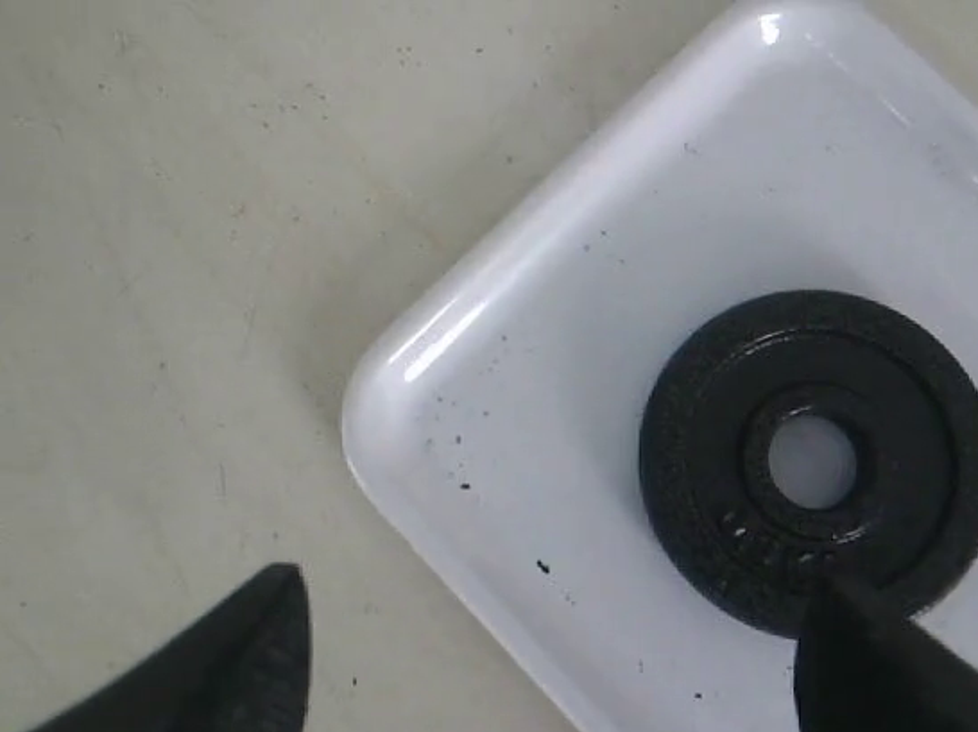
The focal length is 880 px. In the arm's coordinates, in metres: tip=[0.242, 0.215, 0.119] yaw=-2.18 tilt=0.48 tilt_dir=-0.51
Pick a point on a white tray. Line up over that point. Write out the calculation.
White tray: pixel (538, 412)
Going straight down, the gripper lands at: (578, 564)
Offset right in the picture ≈ -0.012 m
Offset up in the picture ≈ 0.042 m
Picture right, in the arm's axes = (cos(yaw), sin(yaw)) = (cos(-2.18), sin(-2.18)) = (-0.572, -0.820)
Picture up, in the arm's axes = (-sin(yaw), cos(yaw)) = (0.820, -0.572)
Move = offset right × picture right + offset up × picture up = -0.012 × (-0.572, -0.820) + 0.042 × (0.820, -0.572) = (0.041, -0.014) m
Goal = tip + move = (0.242, 0.215) + (0.041, -0.014) = (0.283, 0.201) m
Length of the move = √(0.041² + (-0.014)²) = 0.043 m
Lined up before moving (within 0.02 m)? 0.043 ≥ 0.02, so no
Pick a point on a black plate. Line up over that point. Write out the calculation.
Black plate: pixel (817, 462)
Going straight down, the gripper lands at: (578, 564)
Offset right in the picture ≈ 0.065 m
Offset up in the picture ≈ 0.029 m
Picture right, in the arm's axes = (cos(yaw), sin(yaw)) = (cos(-2.18), sin(-2.18)) = (-0.572, -0.820)
Picture up, in the arm's axes = (-sin(yaw), cos(yaw)) = (0.820, -0.572)
Move = offset right × picture right + offset up × picture up = 0.065 × (-0.572, -0.820) + 0.029 × (0.820, -0.572) = (-0.013, -0.070) m
Goal = tip + move = (0.242, 0.215) + (-0.013, -0.070) = (0.229, 0.145) m
Length of the move = √((-0.013)² + (-0.070)²) = 0.071 m
Lined up before moving (within 0.02 m)? 0.071 ≥ 0.02, so no
